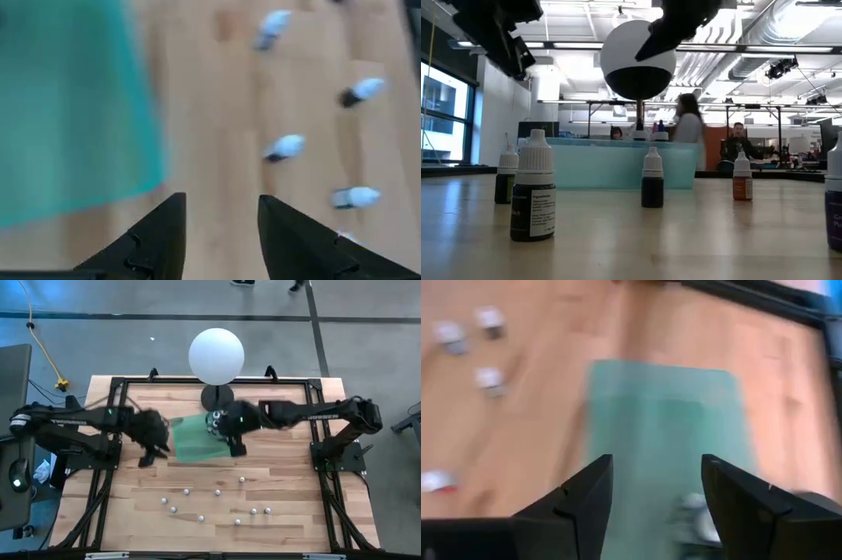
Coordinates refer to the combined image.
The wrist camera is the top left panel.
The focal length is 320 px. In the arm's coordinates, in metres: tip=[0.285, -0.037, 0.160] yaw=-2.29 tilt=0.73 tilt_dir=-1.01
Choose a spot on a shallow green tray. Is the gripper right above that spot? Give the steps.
Shallow green tray: at (13, 119)
Going straight down, the gripper lands at: (165, 244)
Gap right in the image ≈ -0.127 m
Gap up in the image ≈ 0.095 m
Image right, in the arm's axes = (cos(yaw), sin(yaw)) = (cos(-2.29), sin(-2.29)) = (-0.659, -0.752)
Image up, in the arm's axes = (-sin(yaw), cos(yaw)) = (0.752, -0.659)
Move = gap right · image right + gap up · image up = -0.127 · (-0.659, -0.752) + 0.095 · (0.752, -0.659) = (0.155, 0.033) m
Target = tip + move = (0.285, -0.037) + (0.155, 0.033) = (0.440, -0.004) m
Length of the move = √(0.155² + 0.033²) = 0.158 m
Lined up (within 0.02 m)? 0.158 ≥ 0.02, so no
